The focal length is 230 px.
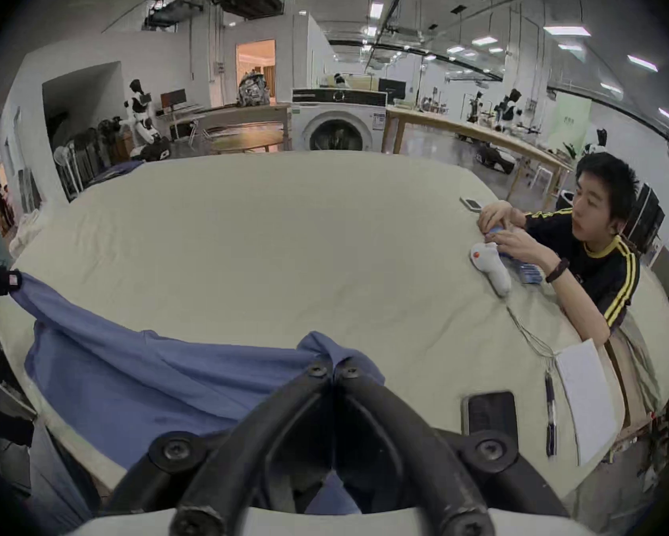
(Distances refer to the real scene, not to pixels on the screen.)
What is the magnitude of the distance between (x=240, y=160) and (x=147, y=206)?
42.6 cm

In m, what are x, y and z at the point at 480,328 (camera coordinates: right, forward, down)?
(0.227, 0.298, 0.096)

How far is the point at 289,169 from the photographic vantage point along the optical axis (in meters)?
0.72

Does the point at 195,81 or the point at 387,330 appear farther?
the point at 195,81

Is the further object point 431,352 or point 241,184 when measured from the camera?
point 241,184

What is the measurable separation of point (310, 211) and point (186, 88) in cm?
655.6

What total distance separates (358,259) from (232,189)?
0.45 metres

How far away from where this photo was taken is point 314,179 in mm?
653

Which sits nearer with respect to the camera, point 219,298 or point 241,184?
point 219,298

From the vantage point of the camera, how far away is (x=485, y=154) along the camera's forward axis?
3.00 meters

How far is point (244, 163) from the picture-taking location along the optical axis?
0.78 m

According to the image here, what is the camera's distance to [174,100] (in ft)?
10.79

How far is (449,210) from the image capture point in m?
0.56

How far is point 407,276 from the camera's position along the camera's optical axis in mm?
377

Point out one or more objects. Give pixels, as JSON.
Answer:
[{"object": "shirt", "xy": [138, 375]}]

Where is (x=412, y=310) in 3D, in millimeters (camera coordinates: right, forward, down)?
(117, 326, 65)

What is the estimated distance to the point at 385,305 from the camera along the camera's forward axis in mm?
333

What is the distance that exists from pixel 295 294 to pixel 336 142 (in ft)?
4.34
